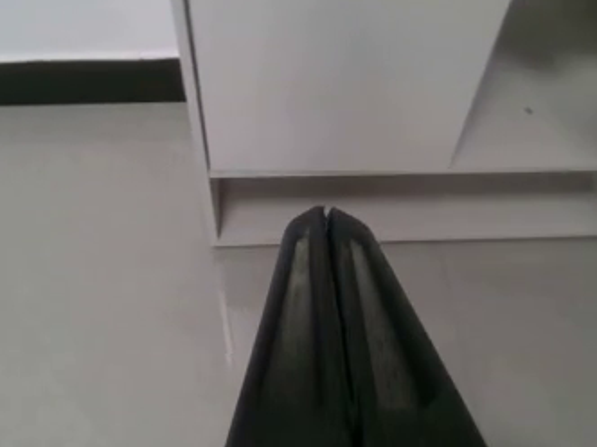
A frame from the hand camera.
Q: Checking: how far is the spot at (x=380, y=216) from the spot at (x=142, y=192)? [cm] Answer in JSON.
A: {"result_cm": 27.8}
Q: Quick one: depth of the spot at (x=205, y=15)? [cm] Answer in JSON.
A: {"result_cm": 40.9}
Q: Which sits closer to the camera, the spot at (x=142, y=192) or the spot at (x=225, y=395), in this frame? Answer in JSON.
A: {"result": "spot at (x=225, y=395)"}
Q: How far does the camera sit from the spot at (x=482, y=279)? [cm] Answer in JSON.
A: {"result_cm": 65.3}
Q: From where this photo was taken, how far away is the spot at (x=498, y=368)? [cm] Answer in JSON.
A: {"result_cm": 59.3}
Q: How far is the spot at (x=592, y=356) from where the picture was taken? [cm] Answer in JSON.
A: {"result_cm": 60.8}
